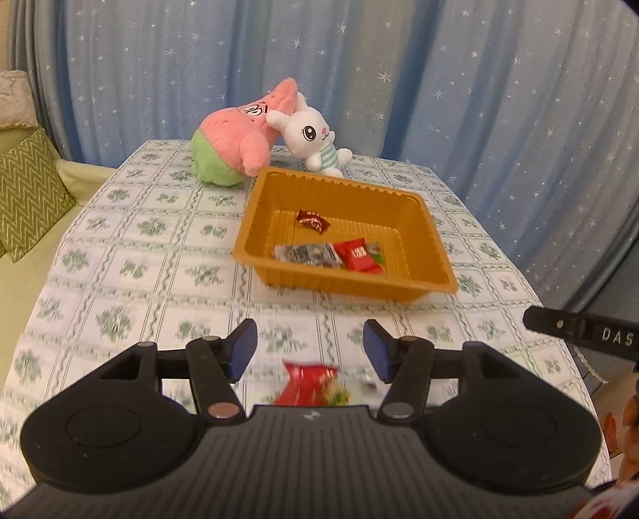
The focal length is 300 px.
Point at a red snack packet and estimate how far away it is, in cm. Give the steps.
Pixel: (354, 253)
Edge pixels: (346, 265), (367, 252)
Span in pixels = √((367 − 346)² + (265 − 252)²) = 25 px
Actual span ≈ 3.4 cm
Depth = focal length × actual span ÷ span in pixels = 300 × 3.4 ÷ 25 = 40.8 cm
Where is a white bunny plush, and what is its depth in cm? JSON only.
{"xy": [304, 130], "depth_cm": 50.1}
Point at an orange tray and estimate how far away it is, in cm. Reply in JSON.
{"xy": [395, 218], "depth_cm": 49.0}
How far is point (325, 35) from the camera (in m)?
0.637
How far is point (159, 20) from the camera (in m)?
0.600
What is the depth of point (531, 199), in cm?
76.0
